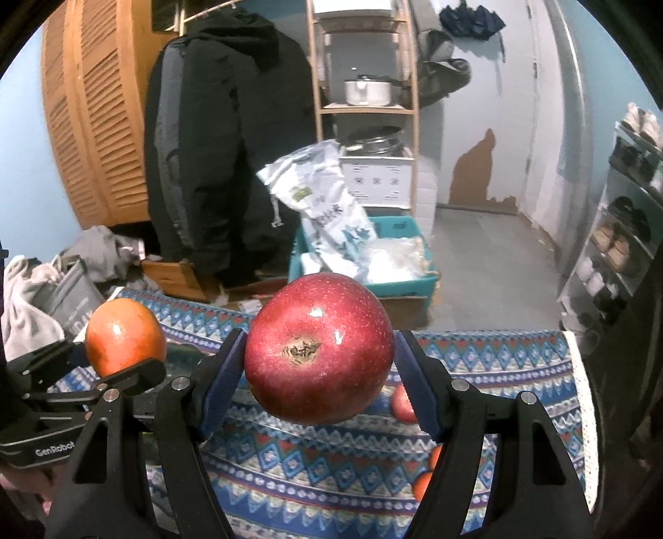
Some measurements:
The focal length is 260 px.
[INFO] camera-to-point (231, 238) distance (inches): 27.8
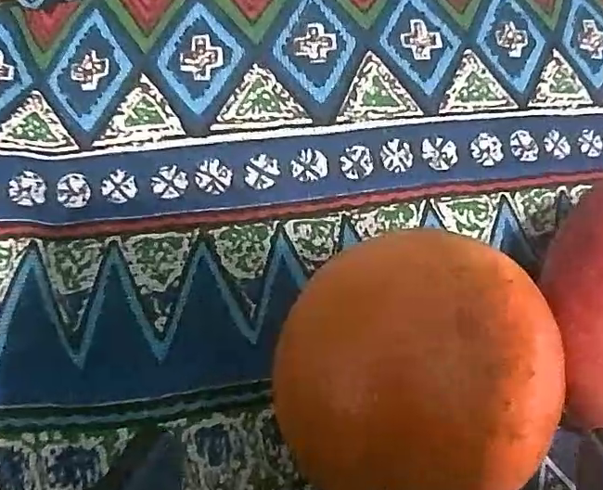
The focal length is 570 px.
[INFO] camera-to-point (434, 200) distance (inches): 6.7
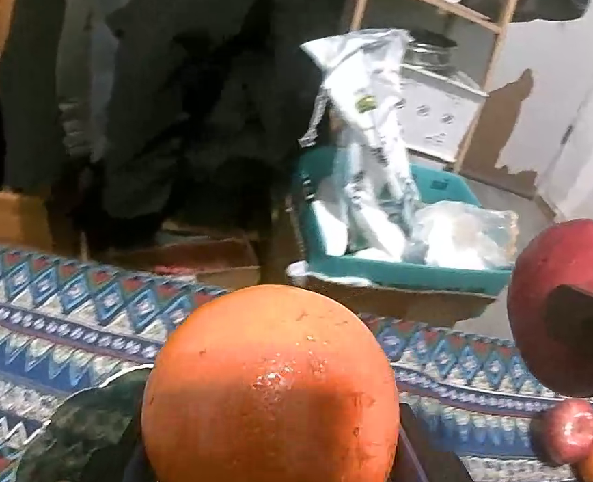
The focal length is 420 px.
[INFO] camera-to-point (389, 204) distance (inches): 24.1
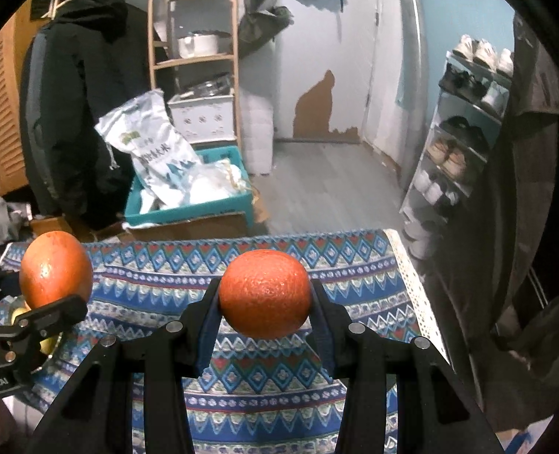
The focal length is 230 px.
[INFO] camera-to-point (256, 46) distance (inches): 25.2
